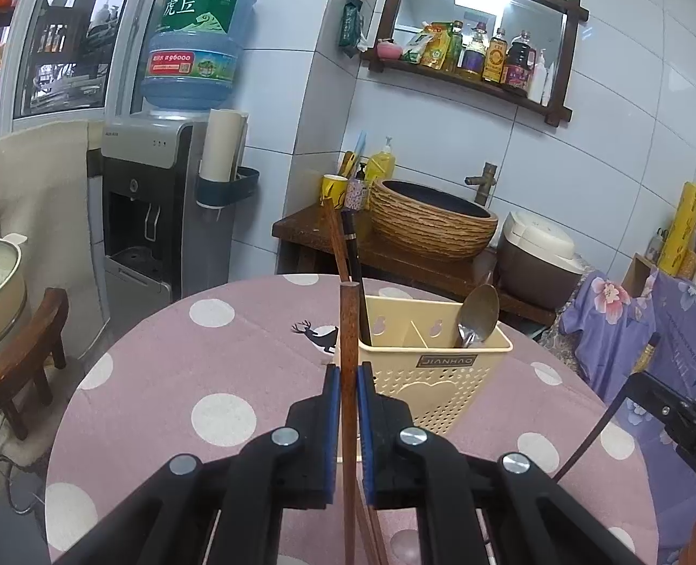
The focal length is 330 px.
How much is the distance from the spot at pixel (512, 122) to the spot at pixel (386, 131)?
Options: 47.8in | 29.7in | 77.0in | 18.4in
18.4in
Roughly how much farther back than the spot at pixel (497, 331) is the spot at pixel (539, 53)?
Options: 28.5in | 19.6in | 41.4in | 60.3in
19.6in
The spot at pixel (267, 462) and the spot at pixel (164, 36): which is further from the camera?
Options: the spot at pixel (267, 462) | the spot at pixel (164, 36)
the spot at pixel (164, 36)
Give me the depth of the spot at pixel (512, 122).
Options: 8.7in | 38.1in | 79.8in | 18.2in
38.1in
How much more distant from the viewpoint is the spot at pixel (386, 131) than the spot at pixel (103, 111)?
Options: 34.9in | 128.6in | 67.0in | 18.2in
18.2in
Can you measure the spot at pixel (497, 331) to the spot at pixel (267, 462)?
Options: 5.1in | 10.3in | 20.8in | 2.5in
10.3in
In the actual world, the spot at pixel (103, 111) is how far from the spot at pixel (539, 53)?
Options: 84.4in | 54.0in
54.0in
